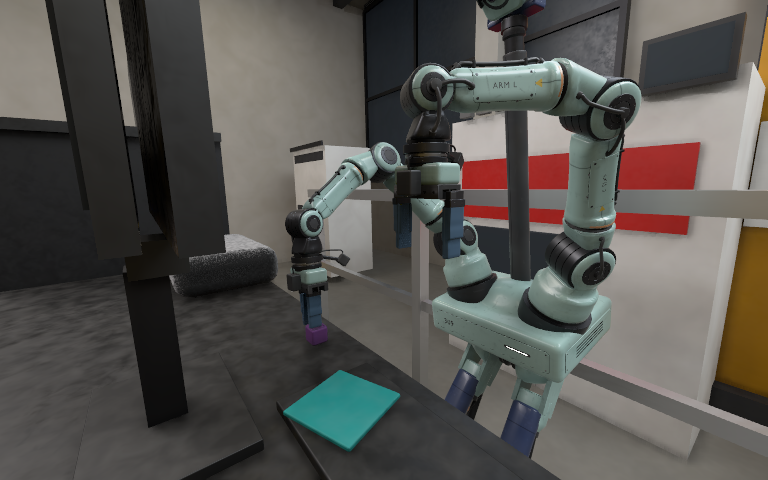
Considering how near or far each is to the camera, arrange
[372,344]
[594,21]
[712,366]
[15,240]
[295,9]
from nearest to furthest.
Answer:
[15,240], [712,366], [372,344], [594,21], [295,9]

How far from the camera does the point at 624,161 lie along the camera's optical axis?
1375 millimetres

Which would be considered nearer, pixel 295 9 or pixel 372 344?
pixel 372 344

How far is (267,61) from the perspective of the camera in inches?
176.14

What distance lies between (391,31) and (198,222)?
214.70 inches

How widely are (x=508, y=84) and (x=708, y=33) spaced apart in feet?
4.11

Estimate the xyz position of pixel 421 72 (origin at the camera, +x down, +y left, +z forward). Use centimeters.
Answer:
(-22.4, -5.0, 42.7)

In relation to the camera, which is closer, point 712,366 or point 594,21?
point 712,366

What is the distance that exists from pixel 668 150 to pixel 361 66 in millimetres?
5084

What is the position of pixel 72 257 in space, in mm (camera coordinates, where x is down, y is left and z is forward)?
(69, 1231, 1262)

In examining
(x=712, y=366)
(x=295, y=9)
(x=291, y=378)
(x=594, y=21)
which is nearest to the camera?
(x=291, y=378)

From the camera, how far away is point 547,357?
2.279 ft

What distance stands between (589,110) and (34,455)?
37.03 inches

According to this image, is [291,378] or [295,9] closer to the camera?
[291,378]

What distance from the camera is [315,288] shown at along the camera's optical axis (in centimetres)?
70.3

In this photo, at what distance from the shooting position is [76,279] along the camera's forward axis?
127.7cm

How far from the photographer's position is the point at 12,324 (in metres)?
0.87

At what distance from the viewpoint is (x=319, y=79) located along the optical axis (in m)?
4.96

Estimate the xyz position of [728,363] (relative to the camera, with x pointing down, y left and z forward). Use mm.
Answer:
(613, -1709, 1585)

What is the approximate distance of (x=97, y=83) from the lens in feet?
0.62

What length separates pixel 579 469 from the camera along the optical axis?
1.31 m

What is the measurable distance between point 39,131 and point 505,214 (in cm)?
208.6

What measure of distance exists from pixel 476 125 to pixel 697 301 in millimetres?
1347
